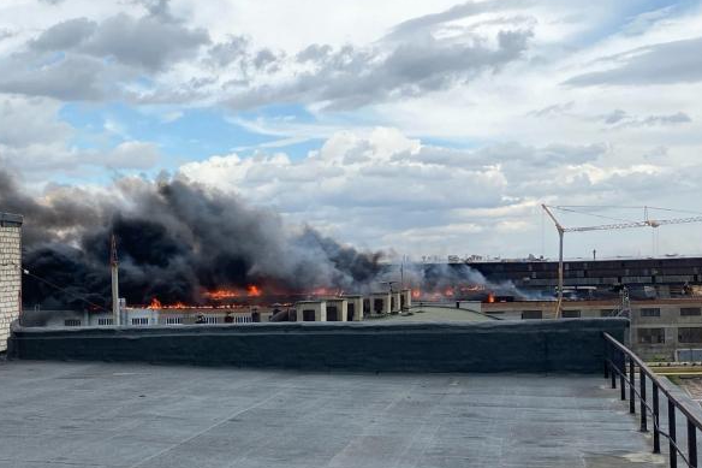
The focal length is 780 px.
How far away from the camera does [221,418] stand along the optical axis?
8.46m

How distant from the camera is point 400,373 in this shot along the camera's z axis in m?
11.5

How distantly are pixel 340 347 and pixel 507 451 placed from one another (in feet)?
16.3

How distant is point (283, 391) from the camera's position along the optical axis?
10.1 metres

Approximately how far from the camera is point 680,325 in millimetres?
70210

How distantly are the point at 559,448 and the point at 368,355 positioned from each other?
4.77m

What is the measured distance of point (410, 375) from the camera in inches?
445

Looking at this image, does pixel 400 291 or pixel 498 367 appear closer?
pixel 498 367

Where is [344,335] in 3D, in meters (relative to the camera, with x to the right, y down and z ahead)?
(-0.10, 1.52, 11.73)

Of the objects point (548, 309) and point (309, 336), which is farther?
point (548, 309)

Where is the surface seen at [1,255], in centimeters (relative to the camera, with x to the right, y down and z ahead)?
(-674, 42, 1499)

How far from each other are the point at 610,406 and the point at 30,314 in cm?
6493

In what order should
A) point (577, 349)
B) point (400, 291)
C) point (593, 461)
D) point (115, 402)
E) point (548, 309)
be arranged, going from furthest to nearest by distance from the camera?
point (548, 309) > point (400, 291) > point (577, 349) > point (115, 402) > point (593, 461)

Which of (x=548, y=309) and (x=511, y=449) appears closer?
(x=511, y=449)

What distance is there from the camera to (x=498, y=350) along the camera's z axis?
1130 cm

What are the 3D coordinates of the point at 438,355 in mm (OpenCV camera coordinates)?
(1283, 1788, 11464)

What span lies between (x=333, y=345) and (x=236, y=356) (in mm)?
1657

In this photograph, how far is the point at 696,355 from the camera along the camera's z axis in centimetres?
6677

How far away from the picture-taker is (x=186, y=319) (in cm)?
6330

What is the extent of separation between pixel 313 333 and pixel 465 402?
10.8 ft

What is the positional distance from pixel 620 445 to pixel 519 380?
143 inches

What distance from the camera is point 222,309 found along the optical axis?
66.0m

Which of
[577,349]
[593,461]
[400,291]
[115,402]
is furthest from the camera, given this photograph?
[400,291]
